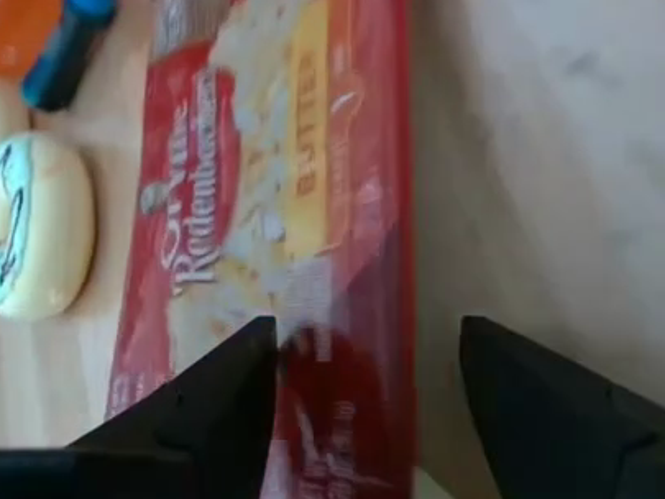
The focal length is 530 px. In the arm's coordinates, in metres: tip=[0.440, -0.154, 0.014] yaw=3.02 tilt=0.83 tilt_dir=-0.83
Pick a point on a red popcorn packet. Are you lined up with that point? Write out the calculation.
Red popcorn packet: at (265, 187)
Spot straight below the gripper: (367, 334)
Error right in the image ≈ -0.020 m
Error up in the image ≈ 0.032 m
Image right, in the arm's axes = (cos(yaw), sin(yaw)) = (cos(3.02), sin(3.02)) = (-0.993, 0.121)
Image up, in the arm's axes = (-sin(yaw), cos(yaw)) = (-0.121, -0.993)
Move = error right × image right + error up × image up = -0.020 × (-0.993, 0.121) + 0.032 × (-0.121, -0.993) = (0.016, -0.034) m
New position = tip + move = (0.440, -0.154) + (0.016, -0.034) = (0.456, -0.188) m
Length of the move = √(0.016² + (-0.034)²) = 0.038 m
Lined up (within 0.02 m)? 0.038 ≥ 0.02, so no
